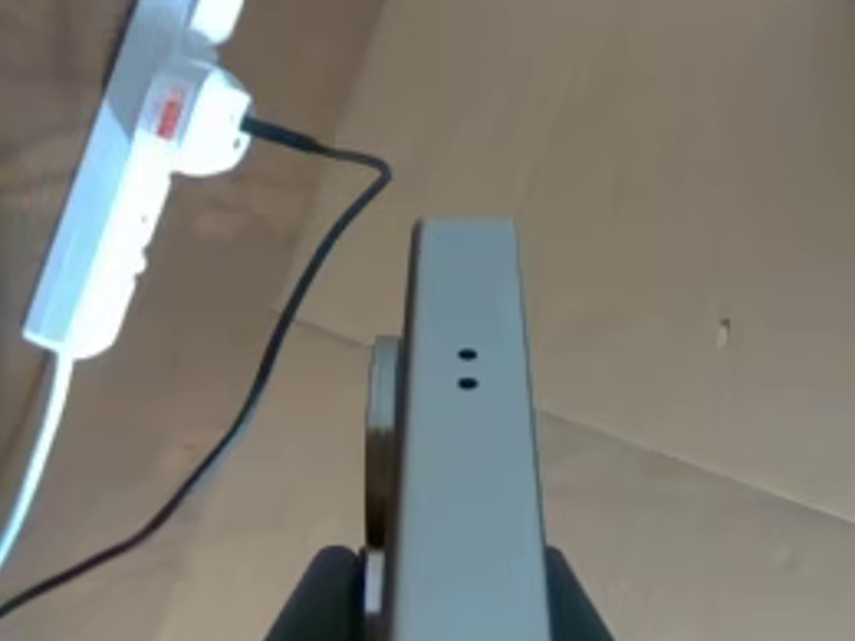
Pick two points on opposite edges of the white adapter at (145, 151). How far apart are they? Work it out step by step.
Actual size ≈ 5.7 cm
Edges: (93, 134), (208, 173)
Size in pixels = √((208 − 93)² + (173 − 134)²) = 121 px
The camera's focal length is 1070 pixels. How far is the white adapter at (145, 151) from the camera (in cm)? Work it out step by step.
Distance = focal length × actual size ÷ size in pixels = 1070 × 5.7 ÷ 121 = 50.4 cm
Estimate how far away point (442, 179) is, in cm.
90.5
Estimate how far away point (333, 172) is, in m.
0.926
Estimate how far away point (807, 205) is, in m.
0.861
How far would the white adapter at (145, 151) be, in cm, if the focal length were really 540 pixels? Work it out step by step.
Distance = focal length × actual size ÷ size in pixels = 540 × 5.7 ÷ 121 = 25.4 cm
